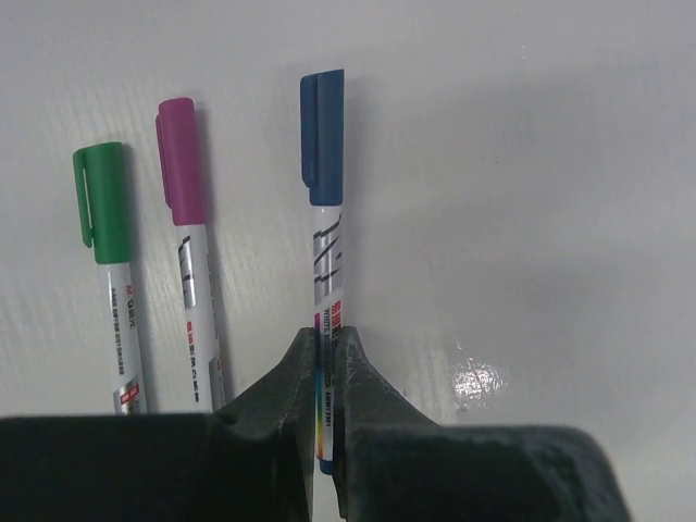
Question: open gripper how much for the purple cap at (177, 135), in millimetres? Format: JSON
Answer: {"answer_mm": 13}

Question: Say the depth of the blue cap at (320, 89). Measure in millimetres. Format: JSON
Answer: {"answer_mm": 129}

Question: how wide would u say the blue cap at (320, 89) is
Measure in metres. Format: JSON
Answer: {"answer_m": 0.013}

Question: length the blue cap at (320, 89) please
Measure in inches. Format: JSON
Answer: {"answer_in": 1.6}

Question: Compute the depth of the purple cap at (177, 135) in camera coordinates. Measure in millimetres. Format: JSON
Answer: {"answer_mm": 140}

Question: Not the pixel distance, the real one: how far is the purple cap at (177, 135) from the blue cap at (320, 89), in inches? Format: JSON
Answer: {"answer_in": 2.0}

